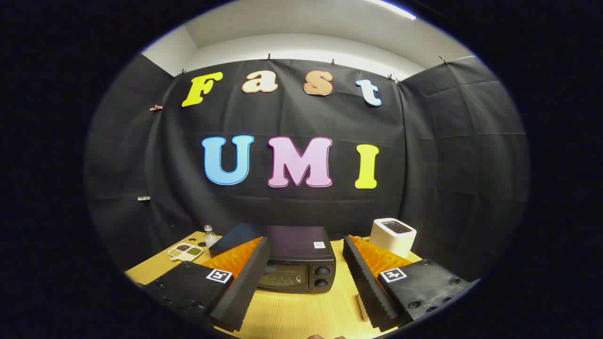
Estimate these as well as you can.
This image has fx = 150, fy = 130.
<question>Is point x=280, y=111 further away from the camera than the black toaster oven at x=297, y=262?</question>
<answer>Yes</answer>
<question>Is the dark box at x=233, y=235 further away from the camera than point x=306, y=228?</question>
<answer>No</answer>
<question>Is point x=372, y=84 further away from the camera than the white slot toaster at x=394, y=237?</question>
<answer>Yes</answer>
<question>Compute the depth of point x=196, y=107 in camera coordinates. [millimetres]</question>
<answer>Roughly 737 millimetres from the viewpoint.</answer>
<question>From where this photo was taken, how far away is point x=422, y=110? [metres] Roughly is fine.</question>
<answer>Approximately 0.83 metres.</answer>
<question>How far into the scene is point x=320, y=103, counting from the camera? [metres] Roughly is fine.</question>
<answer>About 0.87 metres.</answer>
